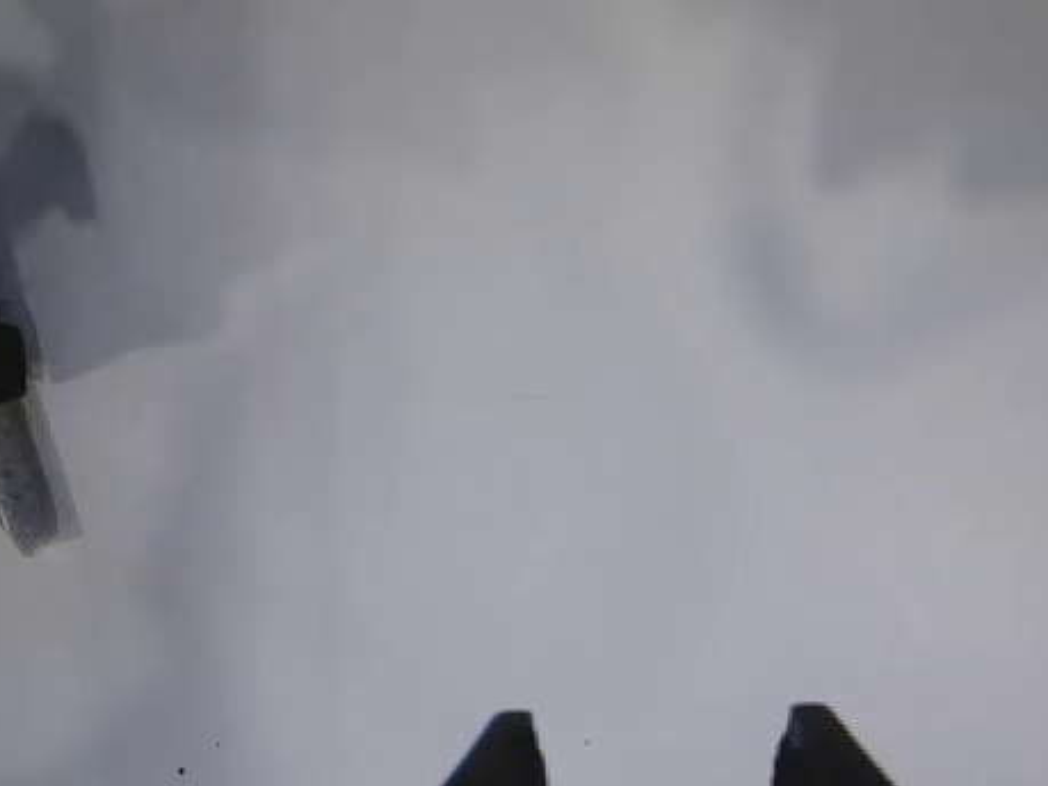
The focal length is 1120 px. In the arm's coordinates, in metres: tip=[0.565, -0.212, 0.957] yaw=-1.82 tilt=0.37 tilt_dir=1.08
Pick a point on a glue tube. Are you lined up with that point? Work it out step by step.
Glue tube: at (17, 469)
Where the gripper would land: (880, 400)
Gap right in the picture ≈ -0.262 m
Gap up in the picture ≈ -0.042 m
Picture right, in the arm's axes = (cos(yaw), sin(yaw)) = (cos(-1.82), sin(-1.82)) = (-0.247, -0.969)
Picture up, in the arm's axes = (-sin(yaw), cos(yaw)) = (0.969, -0.247)
Move = gap right * picture right + gap up * picture up = -0.262 * (-0.247, -0.969) + (-0.042) * (0.969, -0.247) = (0.024, 0.264) m
Target = tip + move = (0.565, -0.212) + (0.024, 0.264) = (0.589, 0.052) m
Distance to move = sqrt(0.024^2 + 0.264^2) = 0.265 m
Lined up (within 0.02 m)? 0.265 >= 0.02, so no
